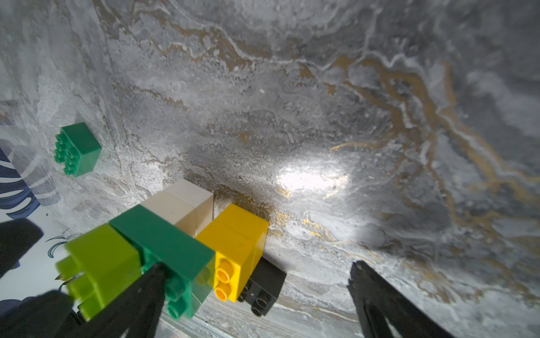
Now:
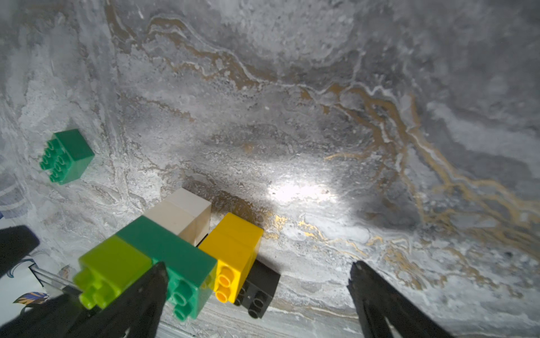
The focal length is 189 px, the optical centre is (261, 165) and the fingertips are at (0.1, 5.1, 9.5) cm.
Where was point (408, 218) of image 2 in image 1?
[435, 220]
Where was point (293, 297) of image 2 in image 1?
[299, 296]
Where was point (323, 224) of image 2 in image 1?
[330, 223]
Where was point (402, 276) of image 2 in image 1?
[425, 286]
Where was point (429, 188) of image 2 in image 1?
[465, 185]
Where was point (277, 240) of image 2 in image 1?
[280, 238]
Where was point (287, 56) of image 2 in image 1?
[282, 25]
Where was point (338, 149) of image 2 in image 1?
[346, 137]
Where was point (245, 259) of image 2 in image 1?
[247, 253]
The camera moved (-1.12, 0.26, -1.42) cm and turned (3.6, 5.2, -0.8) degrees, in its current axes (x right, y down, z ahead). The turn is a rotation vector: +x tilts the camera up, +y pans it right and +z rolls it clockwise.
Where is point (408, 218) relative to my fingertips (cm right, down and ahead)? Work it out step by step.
In image 1: (435, 220)
Lens distortion: small
Corrected for the turn = (435, 220) rotated by (-3.6, -5.2, 0.8) degrees = (408, 231)
Shift in y = 231 - 218 = 13 px
Pixels from centre = 231 - 165 = 66 px
Depth = (focal length * move down - pixels from centre * move ahead) / shift = (189 * 0.26 - 66 * (-1.42)) / 13 = (49.14 - (-93.72)) / 13 = 142.86 / 13 = 11.0 cm
Right of the camera: about 8.6 cm
Down from the camera: about 2.9 cm
From the fingertips = (right, down, depth) - fingertips = (8.6, 2.9, 11.0) - (0.1, 5.1, 9.5) = (8.5, -2.2, 1.5) cm
Between the fingers? no
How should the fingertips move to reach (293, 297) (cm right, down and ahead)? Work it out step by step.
In image 1: (299, 296)
Lens distortion: small
Corrected for the turn = (299, 296) rotated by (-3.6, -5.2, 0.8) degrees = (281, 313)
Shift in y = 313 - 297 = 16 px
Pixels from centre = 313 - 165 = 148 px
Depth = (focal length * move down - pixels from centre * move ahead) / shift = (189 * 0.26 - 148 * (-1.42)) / 16 = (49.14 - (-210.16)) / 16 = 259.3 / 16 = 16.2 cm
Right of the camera: about 2.7 cm
Down from the camera: about 10.6 cm
From the fingertips = (right, down, depth) - fingertips = (2.7, 10.6, 16.2) - (0.1, 5.1, 9.5) = (2.6, 5.5, 6.7) cm
Between the fingers? no
